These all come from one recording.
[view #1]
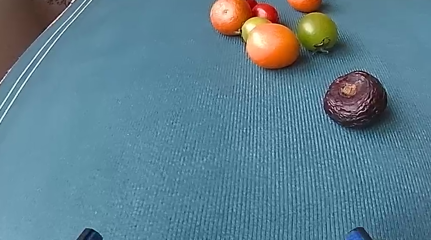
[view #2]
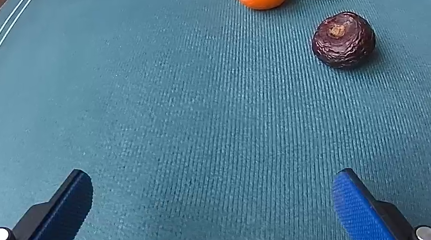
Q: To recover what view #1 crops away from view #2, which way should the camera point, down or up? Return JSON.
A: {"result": "down"}
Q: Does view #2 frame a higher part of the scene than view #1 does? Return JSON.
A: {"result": "no"}
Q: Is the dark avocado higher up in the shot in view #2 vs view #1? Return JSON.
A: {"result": "yes"}
